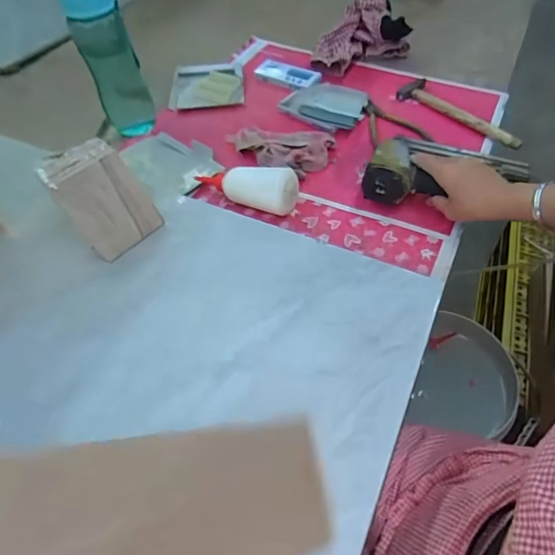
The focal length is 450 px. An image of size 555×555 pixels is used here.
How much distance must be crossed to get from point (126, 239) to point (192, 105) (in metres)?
0.355

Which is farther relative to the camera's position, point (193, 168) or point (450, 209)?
point (193, 168)

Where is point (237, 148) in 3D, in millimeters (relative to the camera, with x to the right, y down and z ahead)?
(-63, -214, 737)

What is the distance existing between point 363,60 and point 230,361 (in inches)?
28.48

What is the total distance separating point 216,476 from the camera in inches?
11.02

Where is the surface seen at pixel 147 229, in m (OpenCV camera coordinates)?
(-0.166, -0.064, 0.605)

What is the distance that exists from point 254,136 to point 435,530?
0.580 m

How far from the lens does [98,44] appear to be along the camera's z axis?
0.683m

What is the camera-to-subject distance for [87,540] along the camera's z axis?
0.765 ft

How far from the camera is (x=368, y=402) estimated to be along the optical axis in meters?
0.452

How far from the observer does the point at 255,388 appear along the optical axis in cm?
47.3

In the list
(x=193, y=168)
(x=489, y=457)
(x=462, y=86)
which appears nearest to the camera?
(x=489, y=457)

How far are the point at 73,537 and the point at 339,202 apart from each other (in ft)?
1.670

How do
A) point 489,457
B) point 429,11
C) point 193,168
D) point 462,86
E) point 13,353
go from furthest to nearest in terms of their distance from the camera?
point 429,11
point 462,86
point 193,168
point 13,353
point 489,457

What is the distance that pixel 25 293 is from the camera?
579mm

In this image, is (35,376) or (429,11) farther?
(429,11)

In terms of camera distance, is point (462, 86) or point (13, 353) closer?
point (13, 353)

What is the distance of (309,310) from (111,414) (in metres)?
0.227

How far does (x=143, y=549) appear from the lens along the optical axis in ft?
0.803

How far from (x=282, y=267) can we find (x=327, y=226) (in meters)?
0.105

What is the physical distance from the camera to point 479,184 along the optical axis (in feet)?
1.699

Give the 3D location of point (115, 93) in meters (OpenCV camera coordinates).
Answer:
(-0.254, -0.294, 0.728)

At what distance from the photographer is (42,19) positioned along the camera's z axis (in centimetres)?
99.4
